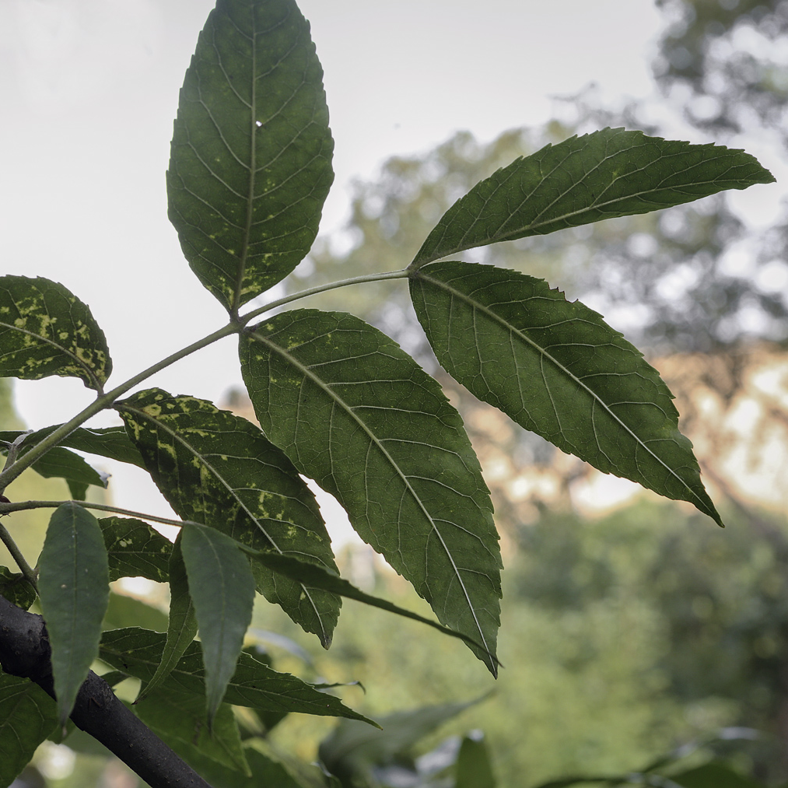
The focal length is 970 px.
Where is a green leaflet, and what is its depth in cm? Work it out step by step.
Pixel: (587, 187)
Endpoints: (417, 253), (754, 158)
Size in pixels = sqrt((754 - 417)**2 + (253 - 158)**2) = 350 px
True size ~ 7.9 cm
Distance = focal length * true size / size in pixels = 970 * 7.9 / 350 = 21.9 cm
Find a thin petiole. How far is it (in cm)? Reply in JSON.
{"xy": [119, 390], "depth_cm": 23.0}
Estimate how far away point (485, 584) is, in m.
0.218
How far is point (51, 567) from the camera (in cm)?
18.8
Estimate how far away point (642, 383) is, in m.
0.215
